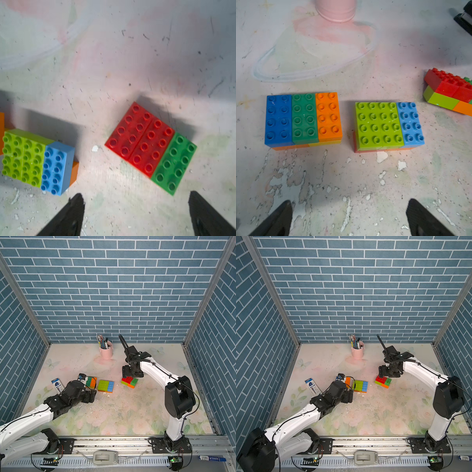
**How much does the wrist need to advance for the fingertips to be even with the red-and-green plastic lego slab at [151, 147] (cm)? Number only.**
7.1

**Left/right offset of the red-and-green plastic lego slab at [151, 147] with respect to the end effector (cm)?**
right 2.1

